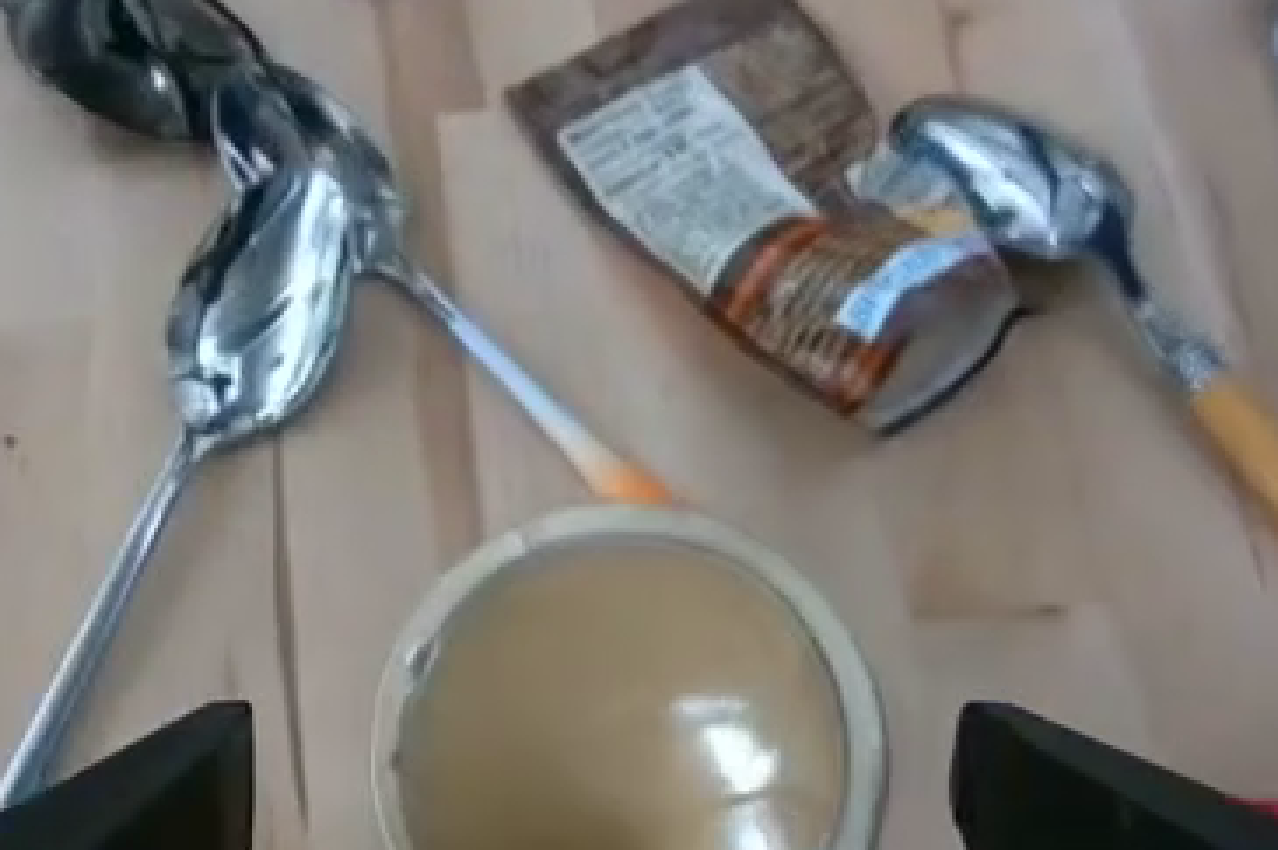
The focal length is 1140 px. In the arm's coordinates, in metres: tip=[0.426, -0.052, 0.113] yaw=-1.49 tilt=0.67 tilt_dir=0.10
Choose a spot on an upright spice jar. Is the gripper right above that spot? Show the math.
Upright spice jar: pixel (628, 743)
Spot straight below the gripper: (601, 771)
Gap right in the picture: about 0.003 m
Gap up in the picture: about 0.003 m
Picture right, in the arm's axes = (cos(yaw), sin(yaw)) = (cos(-1.49), sin(-1.49)) = (0.081, -0.997)
Picture up, in the arm's axes = (-sin(yaw), cos(yaw)) = (0.997, 0.081)
Move = gap right * picture right + gap up * picture up = 0.003 * (0.081, -0.997) + 0.003 * (0.997, 0.081) = (0.003, -0.003) m
Goal = tip + move = (0.426, -0.052) + (0.003, -0.003) = (0.429, -0.055) m
Length of the move = sqrt(0.003^2 + (-0.003)^2) = 0.004 m
Lined up (within 0.02 m)? 0.004 < 0.02, so yes
